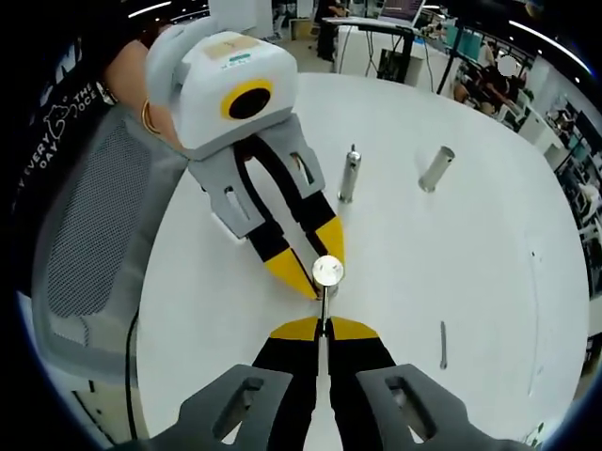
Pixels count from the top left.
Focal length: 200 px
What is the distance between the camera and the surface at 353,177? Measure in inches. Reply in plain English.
The surface at 353,177 lies at roughly 7.1 in from the camera.
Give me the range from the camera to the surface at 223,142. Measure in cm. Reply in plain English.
In this image, the depth of the surface at 223,142 is roughly 10.4 cm.
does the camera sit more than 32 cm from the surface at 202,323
no
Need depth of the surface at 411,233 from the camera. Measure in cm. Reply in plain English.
In camera coordinates, the surface at 411,233 has a depth of 20.1 cm.
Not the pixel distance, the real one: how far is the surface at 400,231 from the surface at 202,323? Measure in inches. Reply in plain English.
A string stretched from the surface at 400,231 to the surface at 202,323 would measure 8.9 in.
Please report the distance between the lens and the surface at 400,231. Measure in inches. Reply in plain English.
The estimated depth of the surface at 400,231 from the camera is 8.0 in.
